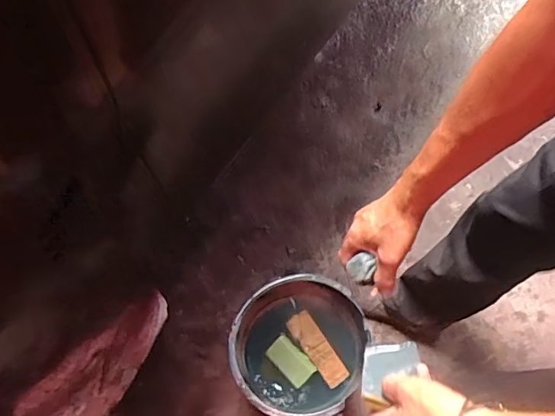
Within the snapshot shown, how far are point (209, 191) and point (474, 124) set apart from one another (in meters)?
0.81

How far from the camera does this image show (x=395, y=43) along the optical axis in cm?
144.6

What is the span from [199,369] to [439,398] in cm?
72.1

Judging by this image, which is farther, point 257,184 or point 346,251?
point 257,184

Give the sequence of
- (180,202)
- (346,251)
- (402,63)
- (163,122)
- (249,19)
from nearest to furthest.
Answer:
(346,251) < (249,19) < (163,122) < (180,202) < (402,63)

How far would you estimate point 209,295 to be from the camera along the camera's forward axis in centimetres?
107.3

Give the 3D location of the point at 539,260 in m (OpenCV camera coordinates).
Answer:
(0.388, 0.077, 0.672)

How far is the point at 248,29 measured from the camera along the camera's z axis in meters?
0.91

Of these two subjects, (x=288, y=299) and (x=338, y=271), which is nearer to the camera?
(x=288, y=299)

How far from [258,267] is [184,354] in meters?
0.26

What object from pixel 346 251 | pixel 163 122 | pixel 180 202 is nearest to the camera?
pixel 346 251

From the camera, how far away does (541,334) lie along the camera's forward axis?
1061mm

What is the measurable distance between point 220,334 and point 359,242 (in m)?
0.58

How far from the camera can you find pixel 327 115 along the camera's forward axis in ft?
4.39

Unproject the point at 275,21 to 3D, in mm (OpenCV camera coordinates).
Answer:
(-4, -383, 930)

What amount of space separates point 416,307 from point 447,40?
94.2 cm

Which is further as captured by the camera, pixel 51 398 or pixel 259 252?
pixel 259 252

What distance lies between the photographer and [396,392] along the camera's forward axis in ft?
1.54

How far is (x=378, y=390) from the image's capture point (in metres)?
0.51

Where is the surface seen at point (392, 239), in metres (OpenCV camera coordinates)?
(0.132, 0.036, 0.519)

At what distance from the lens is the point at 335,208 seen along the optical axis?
1202mm

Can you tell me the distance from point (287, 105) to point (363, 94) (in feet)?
1.09

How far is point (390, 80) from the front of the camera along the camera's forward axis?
139.2 cm
